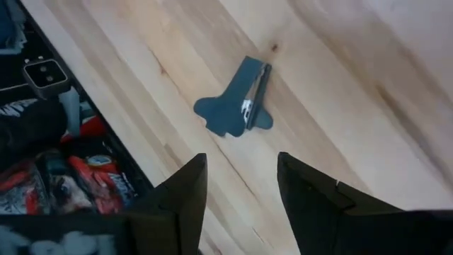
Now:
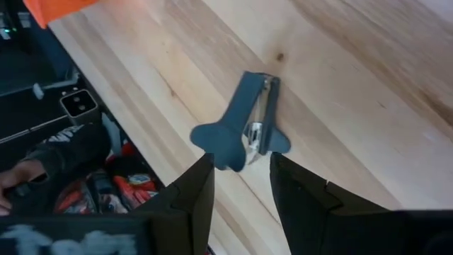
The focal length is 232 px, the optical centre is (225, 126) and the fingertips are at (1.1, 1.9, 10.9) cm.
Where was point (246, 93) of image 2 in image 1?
[246, 74]
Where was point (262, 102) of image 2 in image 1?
[256, 83]
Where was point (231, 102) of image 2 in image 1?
[232, 80]
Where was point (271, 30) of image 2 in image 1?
[269, 25]
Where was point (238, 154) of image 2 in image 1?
[237, 124]
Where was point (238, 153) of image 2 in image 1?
[237, 123]
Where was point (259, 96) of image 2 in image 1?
[255, 78]
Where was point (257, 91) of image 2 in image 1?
[256, 74]
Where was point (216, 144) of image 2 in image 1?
[218, 115]
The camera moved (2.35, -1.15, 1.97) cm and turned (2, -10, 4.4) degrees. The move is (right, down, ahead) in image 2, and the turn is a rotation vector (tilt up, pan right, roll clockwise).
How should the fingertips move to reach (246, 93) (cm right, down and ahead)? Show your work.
Same point in image 1: (246, 74)
Lens distortion: small
With the camera's turn undone = (246, 74) rotated by (-2, 10, -4.4) degrees = (284, 78)
Parallax in x = 284 - 246 = 38 px
Pixels from centre = 284 - 225 = 59 px
Depth = (focal length * move right - pixels from centre * move ahead) / parallax = (232 * 2.35 - 59 * 1.97) / 38 = (545.2 - 116.23) / 38 = 428.97 / 38 = 11.3 cm
Right of the camera = (x - centre x) * depth / focal length = (246 - 225) * 11.3 / 232 = 1.0 cm
Down from the camera = (y - centre y) * depth / focal length = (93 - 126) * 11.3 / 232 = -1.6 cm
Offset = (right, down, depth) - fingertips = (1.0, -1.6, 11.3) - (1.1, 1.9, 10.9) = (-0.1, -3.5, 0.4) cm
Is that point where the fingertips would close? no
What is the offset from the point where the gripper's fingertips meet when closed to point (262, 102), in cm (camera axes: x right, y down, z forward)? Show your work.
Same point in image 1: (256, 83)
Lens distortion: small
With the camera's turn undone = (256, 83) rotated by (-2, 10, -4.4) degrees = (295, 86)
Parallax in x = 295 - 262 = 33 px
Pixels from centre = 295 - 225 = 70 px
Depth = (focal length * move right - pixels from centre * move ahead) / parallax = (232 * 2.35 - 70 * 1.97) / 33 = (545.2 - 137.9) / 33 = 407.3 / 33 = 12.3 cm
Right of the camera = (x - centre x) * depth / focal length = (262 - 225) * 12.3 / 232 = 2.0 cm
Down from the camera = (y - centre y) * depth / focal length = (102 - 126) * 12.3 / 232 = -1.3 cm
Offset = (right, down, depth) - fingertips = (2.0, -1.3, 12.3) - (1.1, 1.9, 10.9) = (0.9, -3.2, 1.4) cm
Is that point where the fingertips would close? no
